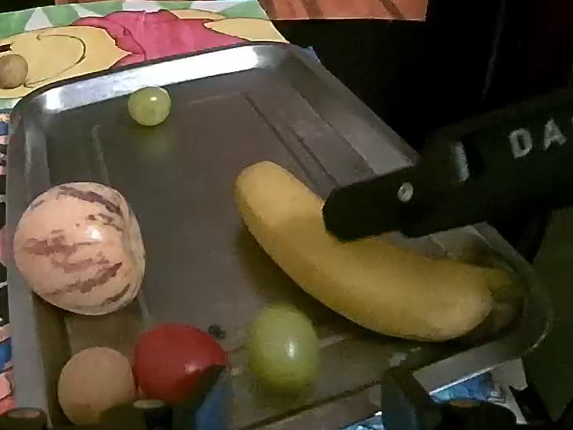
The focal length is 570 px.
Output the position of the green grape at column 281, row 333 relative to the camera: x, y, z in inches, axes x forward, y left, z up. [7.4, 0.3, -1.2]
